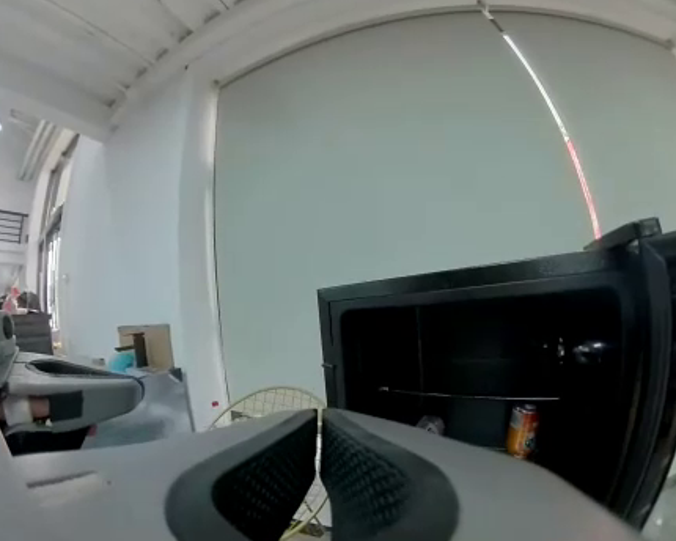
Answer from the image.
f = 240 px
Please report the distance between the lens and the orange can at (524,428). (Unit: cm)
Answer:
~35.0 centimeters
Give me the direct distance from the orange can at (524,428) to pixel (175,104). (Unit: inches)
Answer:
~83.8 inches
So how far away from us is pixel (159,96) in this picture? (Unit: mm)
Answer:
~1245 millimeters
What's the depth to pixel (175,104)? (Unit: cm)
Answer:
~115.4 centimeters
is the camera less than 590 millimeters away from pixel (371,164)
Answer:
No
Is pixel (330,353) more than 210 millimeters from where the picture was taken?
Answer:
Yes
